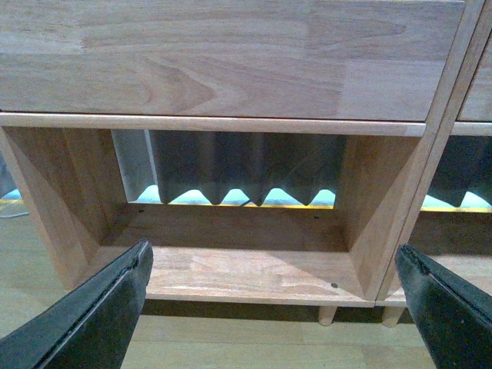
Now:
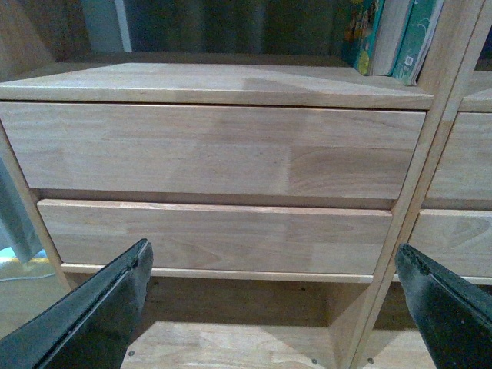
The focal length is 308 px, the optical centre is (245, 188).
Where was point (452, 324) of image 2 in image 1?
on the gripper
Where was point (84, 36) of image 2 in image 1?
hidden
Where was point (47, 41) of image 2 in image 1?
hidden
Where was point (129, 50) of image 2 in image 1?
hidden
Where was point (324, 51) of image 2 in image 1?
hidden
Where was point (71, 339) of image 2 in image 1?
on the gripper
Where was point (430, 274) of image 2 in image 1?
on the gripper
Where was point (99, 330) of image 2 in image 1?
on the gripper
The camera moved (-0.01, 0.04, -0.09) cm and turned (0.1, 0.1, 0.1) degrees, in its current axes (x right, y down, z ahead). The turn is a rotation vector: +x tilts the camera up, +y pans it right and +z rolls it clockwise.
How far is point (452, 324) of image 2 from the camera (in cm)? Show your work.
Same point in image 1: it moves with the camera, so can't triangulate
Depth ≈ 7.8 cm
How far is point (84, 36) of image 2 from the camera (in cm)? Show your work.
Same point in image 1: hidden, so can't triangulate
Depth ≈ 61.7 cm
